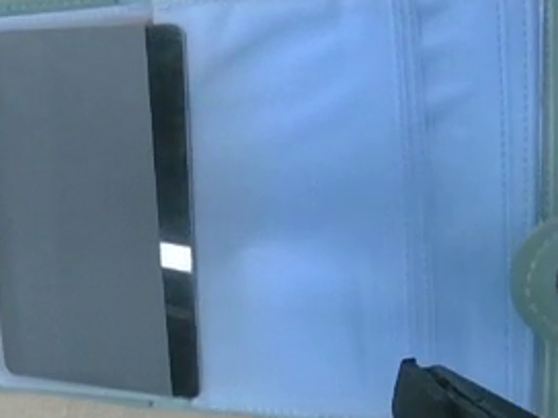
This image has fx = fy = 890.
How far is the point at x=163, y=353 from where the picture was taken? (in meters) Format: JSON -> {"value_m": 0.220}
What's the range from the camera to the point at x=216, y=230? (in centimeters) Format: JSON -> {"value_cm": 21.0}
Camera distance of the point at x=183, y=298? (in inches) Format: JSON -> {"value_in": 8.5}
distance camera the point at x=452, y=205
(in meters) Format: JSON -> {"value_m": 0.192}
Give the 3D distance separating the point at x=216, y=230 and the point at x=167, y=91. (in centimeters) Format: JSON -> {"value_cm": 3.5}
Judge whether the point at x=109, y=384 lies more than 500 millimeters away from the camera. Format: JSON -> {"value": false}
